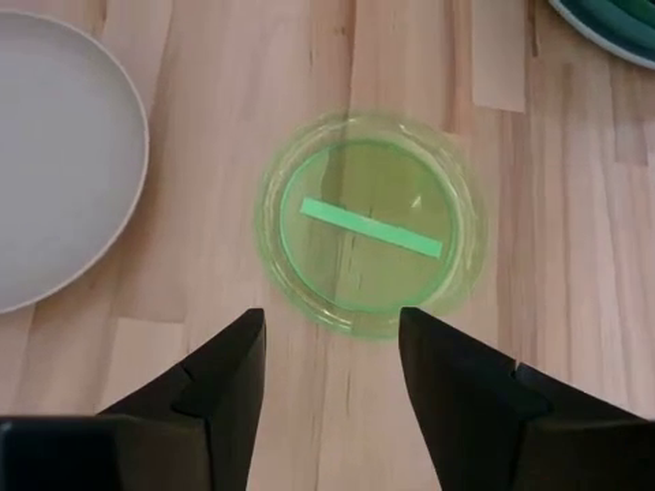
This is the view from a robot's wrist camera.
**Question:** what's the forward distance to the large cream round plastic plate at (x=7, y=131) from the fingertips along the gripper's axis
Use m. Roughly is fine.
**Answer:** Approximately 0.20 metres

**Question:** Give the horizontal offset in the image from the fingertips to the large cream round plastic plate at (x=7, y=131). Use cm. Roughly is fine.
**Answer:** Left: 20 centimetres

